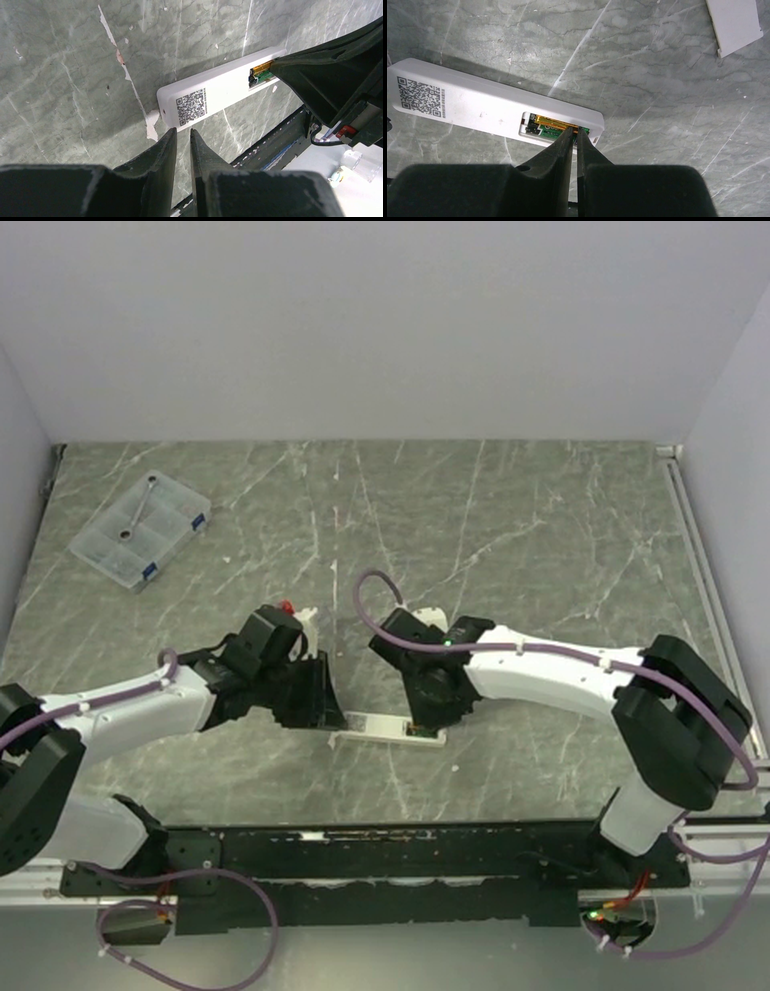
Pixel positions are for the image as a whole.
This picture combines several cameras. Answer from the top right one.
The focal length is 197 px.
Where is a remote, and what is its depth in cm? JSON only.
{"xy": [477, 108], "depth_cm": 13.6}
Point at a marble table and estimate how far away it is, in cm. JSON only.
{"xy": [658, 68], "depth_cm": 14.2}
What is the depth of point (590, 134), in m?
0.15
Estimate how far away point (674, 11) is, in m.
0.12
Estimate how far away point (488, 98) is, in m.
0.13
